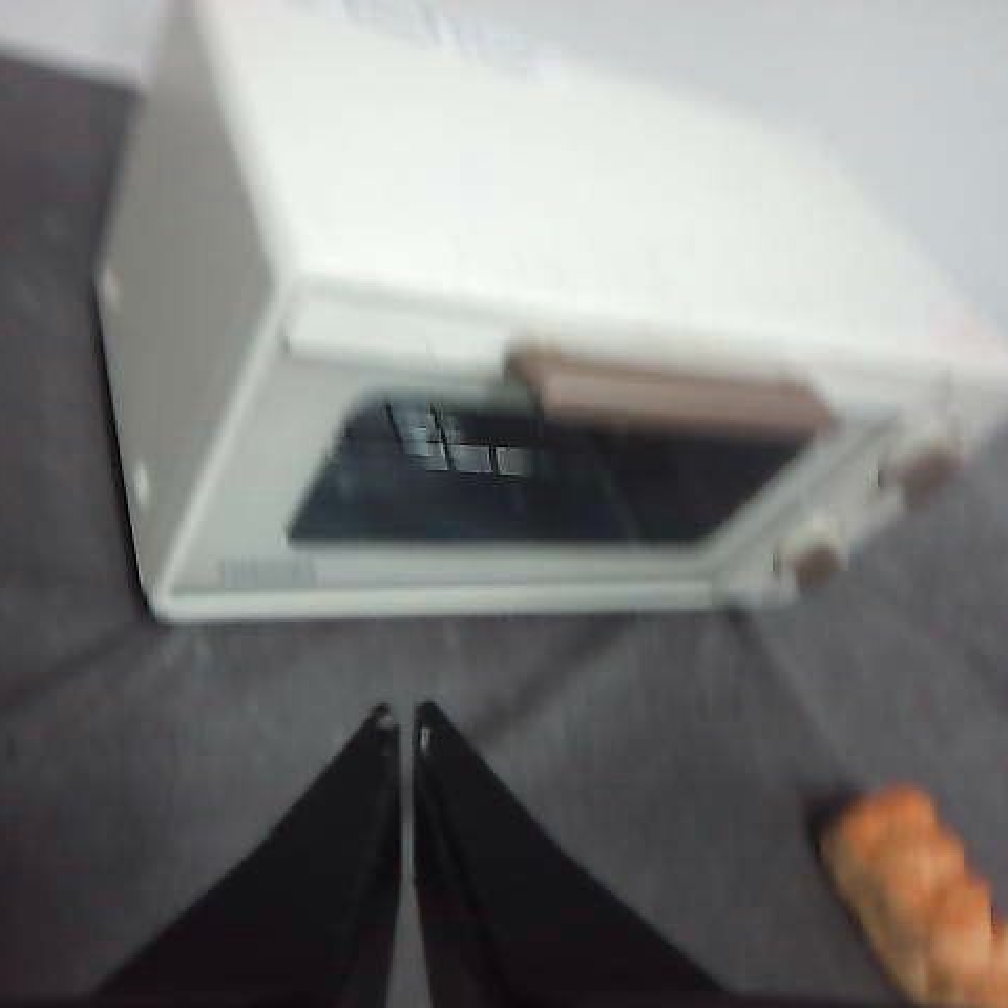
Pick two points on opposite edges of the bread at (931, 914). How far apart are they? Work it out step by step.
Physical size ≈ 5.8 cm
Endpoints: (875, 954), (982, 880)
Size in the image = √((982 - 875)² + (954 - 880)²) = 130 px
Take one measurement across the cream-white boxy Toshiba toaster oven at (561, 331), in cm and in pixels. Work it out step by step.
Physical size ≈ 25.8 cm
Endpoints: (555, 60), (568, 610)
Size in the image = √((568 - 555)² + (610 - 60)²) = 550 px
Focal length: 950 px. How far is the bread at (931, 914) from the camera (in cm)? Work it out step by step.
Depth = focal length · physical size / size in the image = 950 · 5.8 / 130 = 42.4 cm
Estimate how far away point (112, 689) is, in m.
0.376
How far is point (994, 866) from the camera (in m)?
0.515
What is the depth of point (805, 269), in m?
0.390
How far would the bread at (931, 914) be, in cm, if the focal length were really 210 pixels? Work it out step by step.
Depth = focal length · physical size / size in the image = 210 · 5.8 / 130 = 9.4 cm
